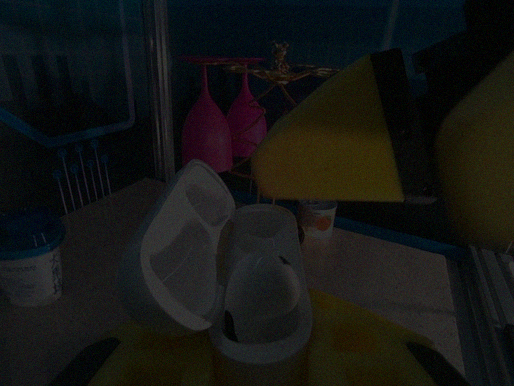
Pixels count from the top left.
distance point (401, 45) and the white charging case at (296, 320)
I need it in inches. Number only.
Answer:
24
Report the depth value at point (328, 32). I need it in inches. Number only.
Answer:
23
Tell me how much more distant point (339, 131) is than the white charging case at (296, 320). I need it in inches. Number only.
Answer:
2
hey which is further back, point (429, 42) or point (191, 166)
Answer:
point (429, 42)
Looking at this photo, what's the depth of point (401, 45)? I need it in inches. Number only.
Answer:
21
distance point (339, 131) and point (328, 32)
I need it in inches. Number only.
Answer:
22
